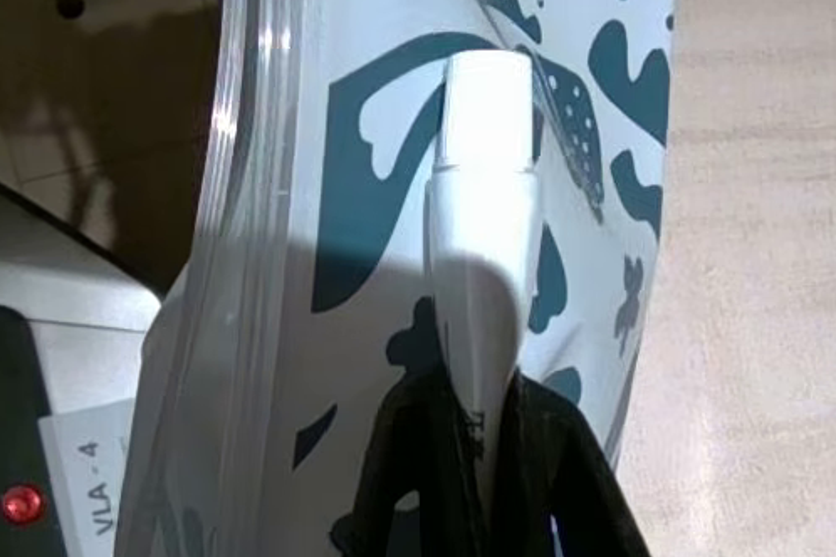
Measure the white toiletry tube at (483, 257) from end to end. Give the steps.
Real span ≈ 4.2 cm
Edges: (483, 49), (483, 463)
Span in pixels = 463 − 49 = 414 px
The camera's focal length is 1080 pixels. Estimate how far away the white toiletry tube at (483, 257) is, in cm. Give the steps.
Distance from the camera = focal length × real span ÷ span in pixels = 1080 × 4.2 ÷ 414 = 11.0 cm
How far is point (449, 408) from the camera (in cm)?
10.7
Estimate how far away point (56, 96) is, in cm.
97.7
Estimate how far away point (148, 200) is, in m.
0.98
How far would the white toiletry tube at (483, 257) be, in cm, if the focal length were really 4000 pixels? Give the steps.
Distance from the camera = focal length × real span ÷ span in pixels = 4000 × 4.2 ÷ 414 = 40.6 cm
